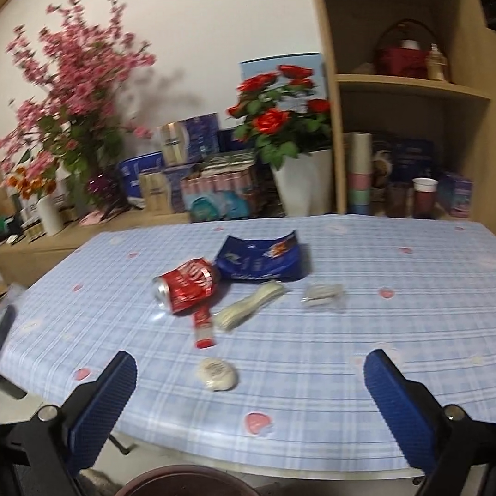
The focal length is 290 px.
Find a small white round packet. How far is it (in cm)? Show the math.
Position in the image: (218, 374)
Endpoints: (196, 374), (238, 374)
Size in pixels = 238 − 196 = 42 px
Real size ≈ 4.8 cm
Depth = focal length × real size ÷ size in pixels = 290 × 4.8 ÷ 42 = 33.1 cm
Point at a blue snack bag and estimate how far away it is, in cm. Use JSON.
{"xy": [261, 260], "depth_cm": 51.6}
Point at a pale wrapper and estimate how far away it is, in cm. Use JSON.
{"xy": [249, 301], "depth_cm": 41.3}
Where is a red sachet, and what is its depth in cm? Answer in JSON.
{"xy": [204, 329], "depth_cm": 38.7}
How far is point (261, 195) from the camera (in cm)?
83.0
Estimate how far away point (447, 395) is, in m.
0.23
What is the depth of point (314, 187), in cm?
70.1
